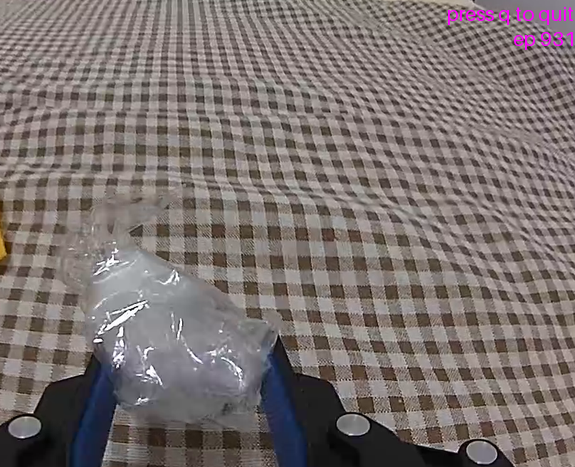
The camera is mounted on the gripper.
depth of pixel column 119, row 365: 4 inches
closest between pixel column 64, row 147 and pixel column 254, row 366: Pixel column 254, row 366
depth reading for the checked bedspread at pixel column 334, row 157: 10 inches
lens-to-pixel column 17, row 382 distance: 5 inches
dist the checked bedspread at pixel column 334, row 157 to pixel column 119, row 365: 8 inches
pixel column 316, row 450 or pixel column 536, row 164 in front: Pixel column 316, row 450
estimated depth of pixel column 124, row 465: 5 inches
